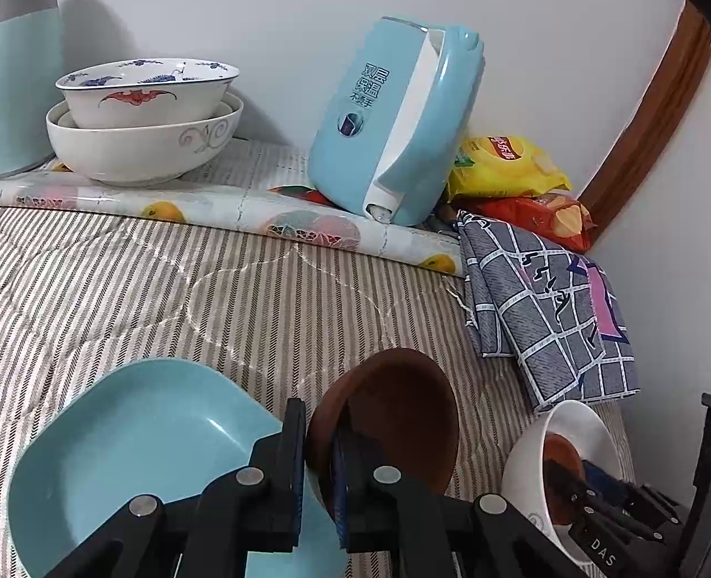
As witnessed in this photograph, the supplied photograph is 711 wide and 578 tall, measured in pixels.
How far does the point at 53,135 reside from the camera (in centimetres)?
17.6

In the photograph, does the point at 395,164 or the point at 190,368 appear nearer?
the point at 190,368

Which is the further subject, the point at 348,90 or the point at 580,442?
the point at 348,90

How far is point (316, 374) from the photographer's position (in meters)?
0.217

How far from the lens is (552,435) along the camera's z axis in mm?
205

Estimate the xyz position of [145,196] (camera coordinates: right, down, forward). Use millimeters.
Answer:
(-166, -79, 234)

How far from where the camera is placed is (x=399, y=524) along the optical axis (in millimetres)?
58

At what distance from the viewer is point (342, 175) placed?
31.1cm

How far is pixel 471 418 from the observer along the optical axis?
0.784ft

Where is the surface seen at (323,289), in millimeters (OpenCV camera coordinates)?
(-25, 0, 267)

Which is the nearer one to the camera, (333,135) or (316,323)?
(316,323)

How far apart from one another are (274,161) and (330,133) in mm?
98

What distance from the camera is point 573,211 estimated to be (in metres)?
0.345

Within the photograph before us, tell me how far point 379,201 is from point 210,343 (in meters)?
0.193

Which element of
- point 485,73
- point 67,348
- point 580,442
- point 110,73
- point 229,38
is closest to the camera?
point 67,348

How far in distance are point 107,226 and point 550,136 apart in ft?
1.938

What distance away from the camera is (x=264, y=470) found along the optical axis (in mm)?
76

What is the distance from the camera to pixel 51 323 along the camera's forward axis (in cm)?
16.0

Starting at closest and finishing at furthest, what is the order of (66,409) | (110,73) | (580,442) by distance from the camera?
(66,409), (580,442), (110,73)

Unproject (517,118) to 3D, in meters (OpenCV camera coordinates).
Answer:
(0.243, -0.254, 0.422)

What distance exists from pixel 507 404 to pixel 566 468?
81mm

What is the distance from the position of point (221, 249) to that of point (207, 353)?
0.095 metres

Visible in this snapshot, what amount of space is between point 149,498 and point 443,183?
354mm
